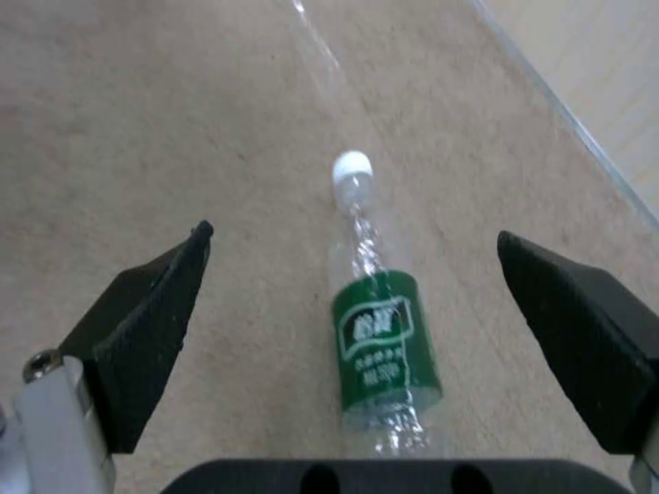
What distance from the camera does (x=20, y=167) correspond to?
17.4 cm

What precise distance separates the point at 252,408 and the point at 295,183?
4.98 inches

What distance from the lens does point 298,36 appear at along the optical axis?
0.313m

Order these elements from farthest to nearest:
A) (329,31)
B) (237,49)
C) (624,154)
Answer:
(624,154)
(329,31)
(237,49)

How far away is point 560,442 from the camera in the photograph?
0.707ft

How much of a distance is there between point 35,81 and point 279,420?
20.8 centimetres

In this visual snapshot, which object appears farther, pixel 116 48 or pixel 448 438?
pixel 116 48

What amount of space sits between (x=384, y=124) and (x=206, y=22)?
0.163 metres

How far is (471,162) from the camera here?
1.068 ft

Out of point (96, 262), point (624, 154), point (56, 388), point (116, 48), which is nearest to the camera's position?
point (56, 388)

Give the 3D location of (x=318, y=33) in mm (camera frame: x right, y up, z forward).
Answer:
(-12, 156, 327)

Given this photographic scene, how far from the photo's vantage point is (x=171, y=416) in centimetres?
15.2

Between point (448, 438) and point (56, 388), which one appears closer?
point (56, 388)

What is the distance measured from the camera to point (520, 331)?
0.819 feet

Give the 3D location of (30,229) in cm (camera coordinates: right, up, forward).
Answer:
(-14.7, 0.7, 16.3)

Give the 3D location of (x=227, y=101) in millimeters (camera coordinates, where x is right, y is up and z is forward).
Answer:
(-77, 81, 248)

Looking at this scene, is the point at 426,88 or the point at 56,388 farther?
the point at 426,88

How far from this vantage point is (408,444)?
17.4 centimetres

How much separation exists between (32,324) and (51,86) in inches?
4.68

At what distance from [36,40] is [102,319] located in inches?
8.66

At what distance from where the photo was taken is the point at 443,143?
1.064ft

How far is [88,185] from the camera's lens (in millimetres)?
183

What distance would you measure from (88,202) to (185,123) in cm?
7.2
